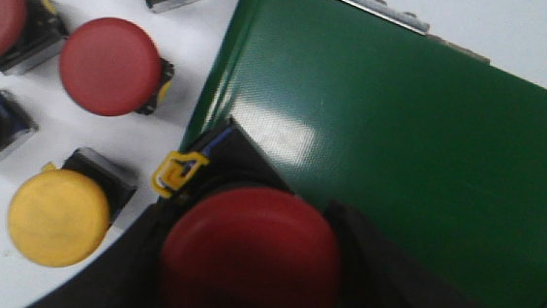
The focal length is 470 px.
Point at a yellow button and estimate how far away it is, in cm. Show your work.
Pixel: (58, 214)
Opposite edges: (36, 262), (80, 174)
Size in the image = sqrt((80 - 36)^2 + (262 - 174)^2) = 98 px
True size: about 3.8 cm
Depth = focal length * true size / size in the image = 470 * 3.8 / 98 = 18.2 cm
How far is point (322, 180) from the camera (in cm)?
20.1
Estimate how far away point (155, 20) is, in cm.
25.9
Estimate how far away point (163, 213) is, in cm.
11.8
